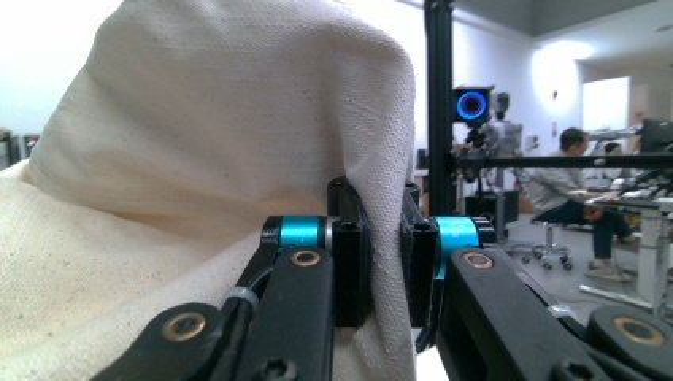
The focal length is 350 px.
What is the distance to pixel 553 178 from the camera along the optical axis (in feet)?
9.377

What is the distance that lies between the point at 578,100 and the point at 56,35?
6.550 metres

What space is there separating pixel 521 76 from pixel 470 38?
107.5 centimetres

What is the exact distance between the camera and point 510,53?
500.8 cm

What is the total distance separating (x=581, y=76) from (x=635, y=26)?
33.74 inches

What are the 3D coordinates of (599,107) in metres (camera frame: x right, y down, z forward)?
(3.963, -1.260, 5.160)

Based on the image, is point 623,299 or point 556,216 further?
point 556,216

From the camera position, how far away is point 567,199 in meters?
2.833

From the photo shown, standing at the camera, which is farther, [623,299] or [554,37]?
[554,37]

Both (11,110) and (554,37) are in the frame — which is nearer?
(11,110)

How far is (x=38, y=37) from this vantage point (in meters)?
2.289

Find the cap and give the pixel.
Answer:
(215, 159)

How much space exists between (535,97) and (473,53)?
1346 millimetres

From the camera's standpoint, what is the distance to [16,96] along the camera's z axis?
226.7cm

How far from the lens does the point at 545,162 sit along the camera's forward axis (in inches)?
44.35

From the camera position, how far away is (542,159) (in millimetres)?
1133

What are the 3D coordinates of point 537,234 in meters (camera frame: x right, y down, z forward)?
(2.261, 0.492, 3.865)

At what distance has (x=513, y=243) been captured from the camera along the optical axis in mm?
3627
